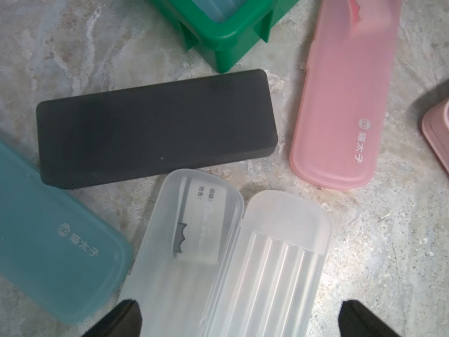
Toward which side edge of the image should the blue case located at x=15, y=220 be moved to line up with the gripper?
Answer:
right
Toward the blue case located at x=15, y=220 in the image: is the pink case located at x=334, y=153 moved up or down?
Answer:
down
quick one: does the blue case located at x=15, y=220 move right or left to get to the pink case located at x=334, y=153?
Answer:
right
